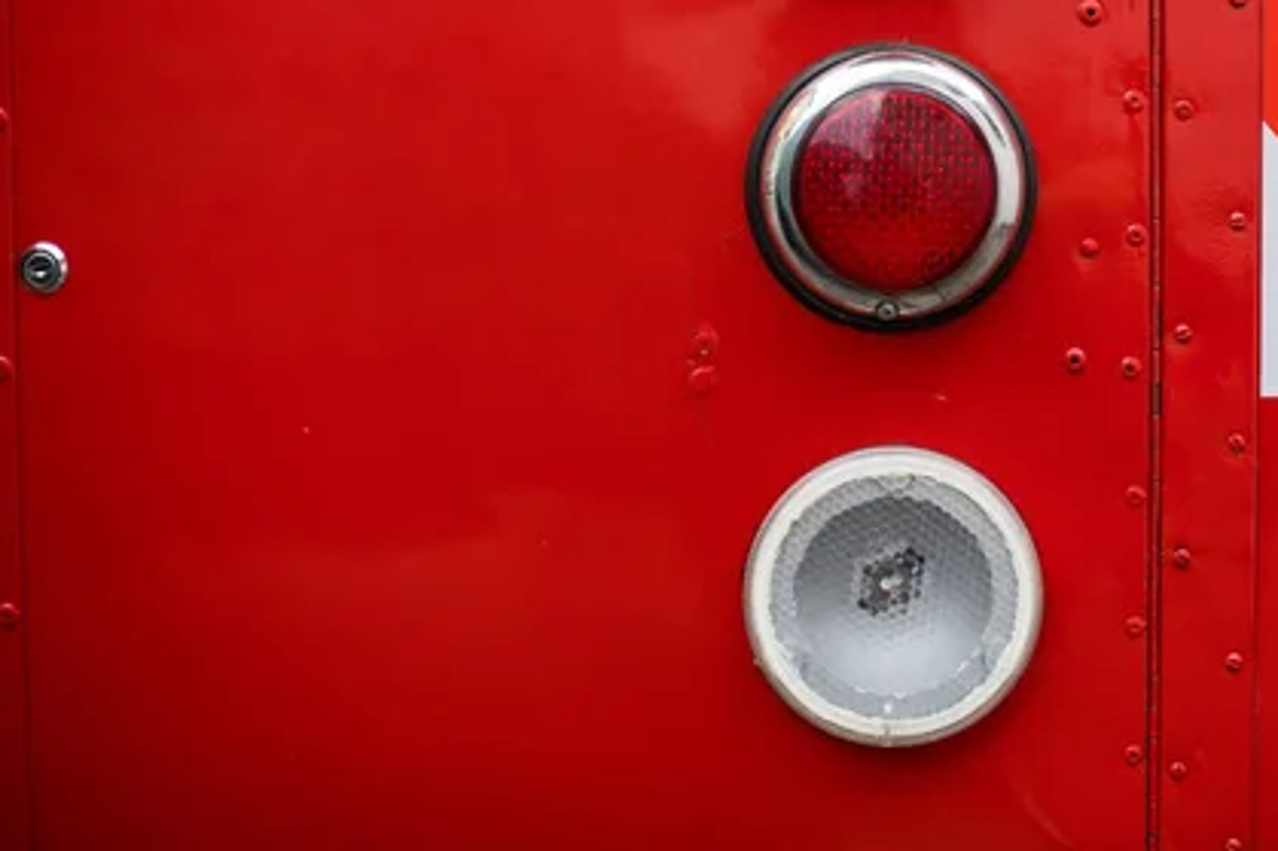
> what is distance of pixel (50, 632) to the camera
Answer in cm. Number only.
113.3
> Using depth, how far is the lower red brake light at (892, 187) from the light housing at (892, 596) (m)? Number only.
0.176
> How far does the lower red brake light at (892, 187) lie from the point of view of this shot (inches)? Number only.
43.5
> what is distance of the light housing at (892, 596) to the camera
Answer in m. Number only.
1.137
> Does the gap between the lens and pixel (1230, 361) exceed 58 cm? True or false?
true
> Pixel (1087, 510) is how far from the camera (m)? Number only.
1.152
